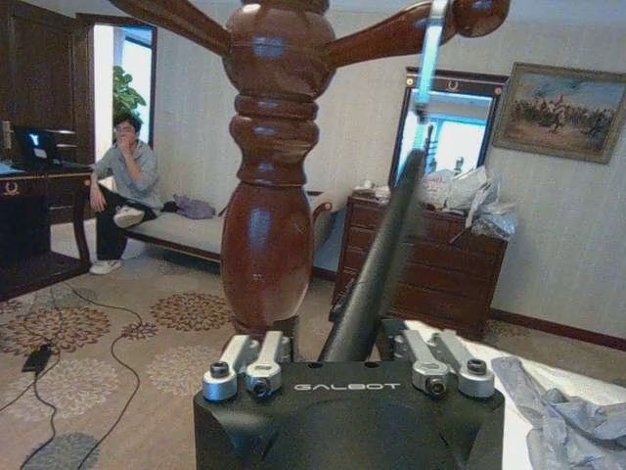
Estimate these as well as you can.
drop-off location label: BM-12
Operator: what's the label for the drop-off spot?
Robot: The drop-off label is BM-12.
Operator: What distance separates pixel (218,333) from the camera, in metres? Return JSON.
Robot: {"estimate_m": 2.45}
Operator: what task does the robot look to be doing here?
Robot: Unclear, maybe handling a dark rod-like object
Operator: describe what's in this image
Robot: A black gripper with silver linkages points at a dark rod and a turned wooden post in a carpeted room, with a person sitting on a bench at left and a dresser with plastic bags on it at right.
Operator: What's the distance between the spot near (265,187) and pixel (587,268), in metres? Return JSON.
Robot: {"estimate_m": 3.45}
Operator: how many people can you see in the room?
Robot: There is one person in view.
